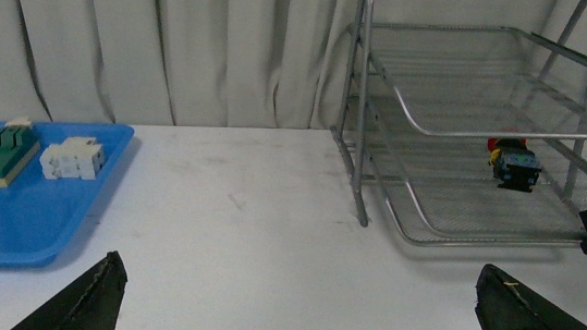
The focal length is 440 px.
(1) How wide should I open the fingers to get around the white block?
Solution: About 83 millimetres, judging by the image.
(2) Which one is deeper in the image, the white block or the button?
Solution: Farther: the white block
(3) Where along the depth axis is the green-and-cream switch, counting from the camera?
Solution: It's roughly 607 millimetres from the lens.
